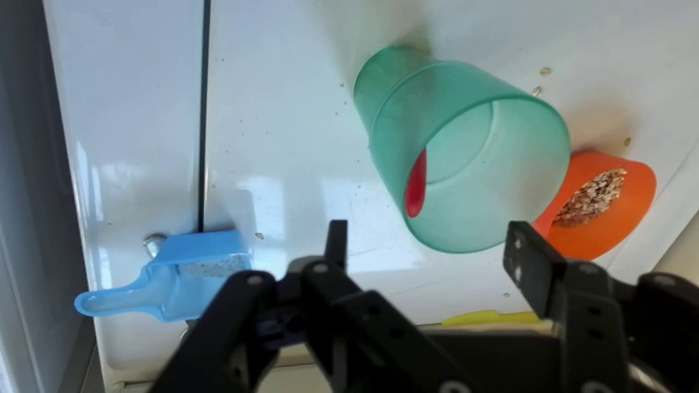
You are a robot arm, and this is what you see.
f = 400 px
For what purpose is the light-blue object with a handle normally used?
Scooping loose material
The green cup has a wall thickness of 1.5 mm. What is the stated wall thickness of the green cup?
1.5 mm
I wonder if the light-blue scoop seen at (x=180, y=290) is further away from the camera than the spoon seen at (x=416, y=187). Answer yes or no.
Yes.
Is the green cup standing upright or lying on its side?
The green cup is lying on its side.
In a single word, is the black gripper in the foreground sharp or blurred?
Blurred
